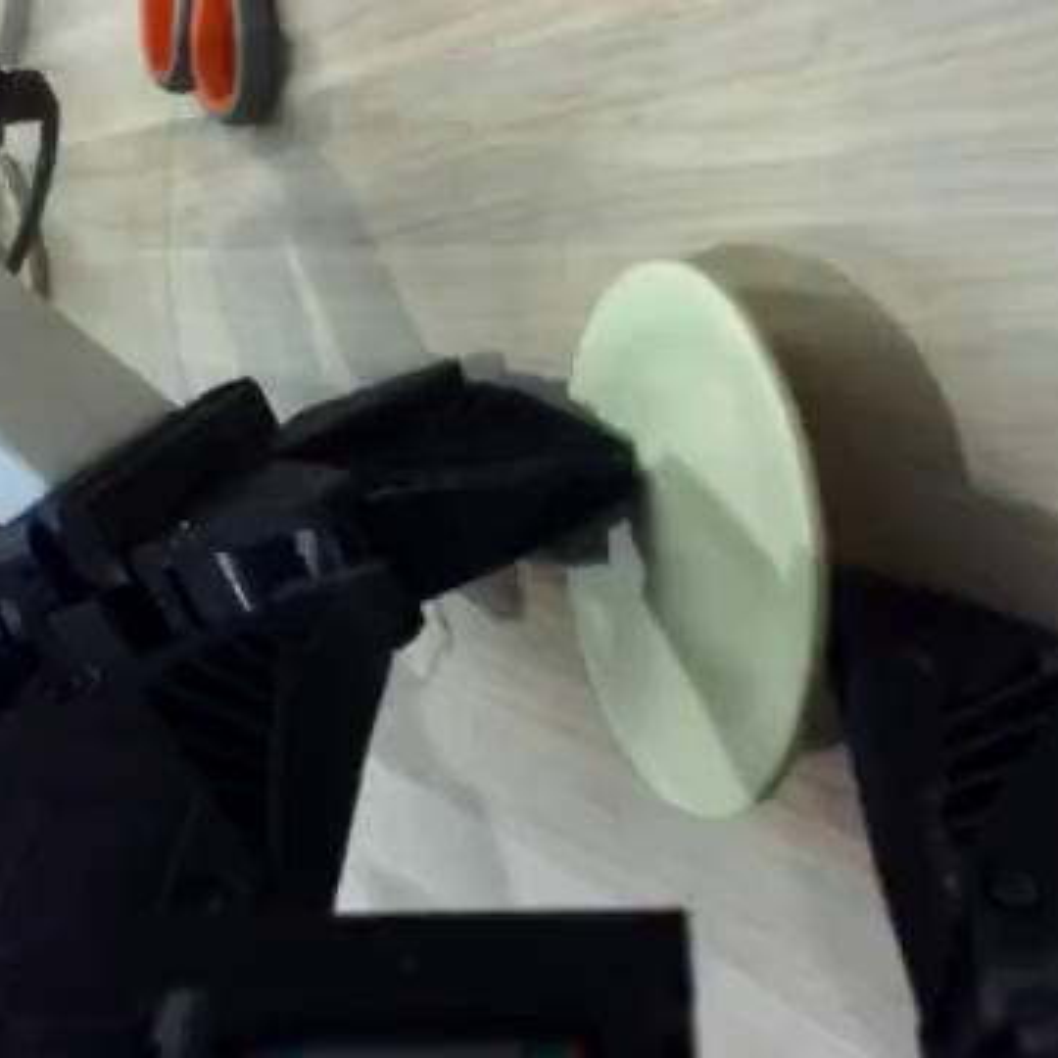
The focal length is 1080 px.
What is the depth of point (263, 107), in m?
0.350
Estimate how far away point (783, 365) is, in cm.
22.5
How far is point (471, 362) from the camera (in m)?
0.304
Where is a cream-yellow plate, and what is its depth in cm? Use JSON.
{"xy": [697, 603], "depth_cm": 22.3}
